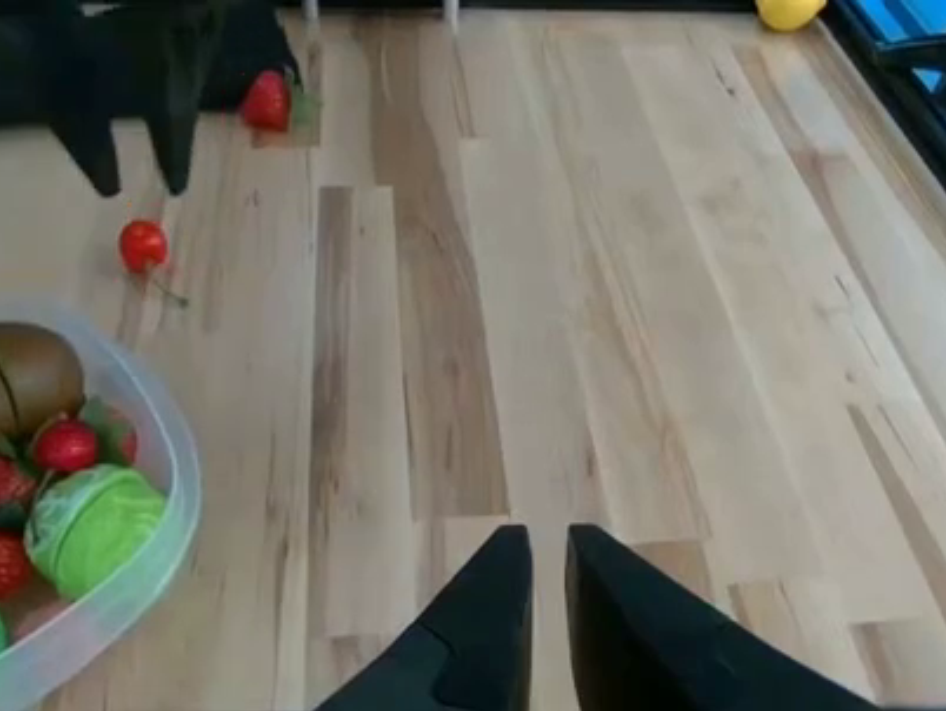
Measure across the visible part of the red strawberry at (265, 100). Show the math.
Actual size ≈ 3.5 cm
Edge pixels: (265, 71), (265, 130)
Size in pixels = 130 − 71 = 59 px
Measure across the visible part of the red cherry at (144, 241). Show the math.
Actual size ≈ 3.1 cm
Edge pixels: (144, 220), (144, 278)
Size in pixels = 278 − 220 = 58 px
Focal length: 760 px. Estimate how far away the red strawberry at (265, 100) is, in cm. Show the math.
Depth = focal length × actual size / size in pixels = 760 × 3.5 / 59 = 45.1 cm
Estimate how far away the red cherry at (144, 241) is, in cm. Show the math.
Depth = focal length × actual size / size in pixels = 760 × 3.1 / 58 = 40.6 cm
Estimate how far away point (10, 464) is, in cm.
28.5
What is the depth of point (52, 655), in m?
0.246
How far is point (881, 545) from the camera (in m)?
0.340
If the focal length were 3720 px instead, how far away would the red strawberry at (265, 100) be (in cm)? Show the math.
Depth = focal length × actual size / size in pixels = 3720 × 3.5 / 59 = 220.7 cm
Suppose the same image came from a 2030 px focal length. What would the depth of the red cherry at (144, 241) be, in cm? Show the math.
Depth = focal length × actual size / size in pixels = 2030 × 3.1 / 58 = 108.5 cm
